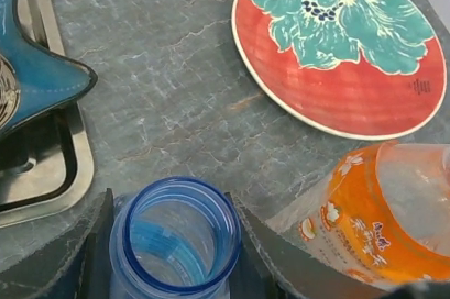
1. In this photo, which way must the bottle at (403,212) travel vertically to reach the red-and-teal plate at (339,47): up or down? Return JSON.
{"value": "up"}
2. Does moving the bottle at (403,212) to where the red-and-teal plate at (339,47) is mean moving it farther from the camera or closer to the camera? Return JSON.
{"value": "farther"}
3. From the camera's view, is the bottle at (403,212) to the right of my hand? Return JSON.
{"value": true}
4. Assume the gripper stays where it is. Does the red-and-teal plate at (339,47) need to move right to align with it? Return JSON.
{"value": false}
